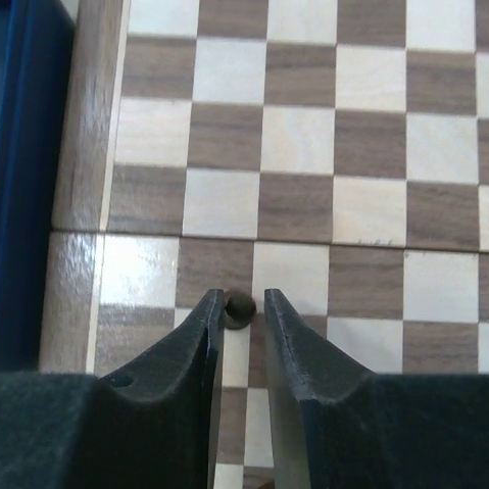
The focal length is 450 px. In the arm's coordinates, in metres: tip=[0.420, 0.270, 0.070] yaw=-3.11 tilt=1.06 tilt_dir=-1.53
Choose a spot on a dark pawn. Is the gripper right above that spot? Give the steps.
Dark pawn: at (241, 308)
Where the gripper would land: (245, 301)
Offset right in the image ≈ -0.001 m
Offset up in the image ≈ -0.003 m
Image right, in the arm's axes = (cos(yaw), sin(yaw)) = (cos(-3.11), sin(-3.11)) = (-1.000, -0.032)
Image up, in the arm's axes = (-sin(yaw), cos(yaw)) = (0.032, -1.000)
Move = offset right * image right + offset up * image up = -0.001 * (-1.000, -0.032) + (-0.003) * (0.032, -1.000) = (0.001, 0.003) m
Goal = tip + move = (0.420, 0.270) + (0.001, 0.003) = (0.421, 0.273) m
Length of the move = sqrt(0.001^2 + 0.003^2) = 0.003 m
Lined up (within 0.02 m)? 0.003 < 0.02, so yes
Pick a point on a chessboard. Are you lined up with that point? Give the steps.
Chessboard: at (388, 157)
Where the gripper would land: (245, 301)
Offset right in the image ≈ 0.060 m
Offset up in the image ≈ 0.060 m
Image right, in the arm's axes = (cos(yaw), sin(yaw)) = (cos(-3.11), sin(-3.11)) = (-1.000, -0.032)
Image up, in the arm's axes = (-sin(yaw), cos(yaw)) = (0.032, -1.000)
Move = offset right * image right + offset up * image up = 0.060 * (-1.000, -0.032) + 0.060 * (0.032, -1.000) = (-0.058, -0.062) m
Goal = tip + move = (0.420, 0.270) + (-0.058, -0.062) = (0.362, 0.208) m
Length of the move = sqrt((-0.058)^2 + (-0.062)^2) = 0.085 m
Lined up (within 0.02 m)? 0.085 >= 0.02, so no
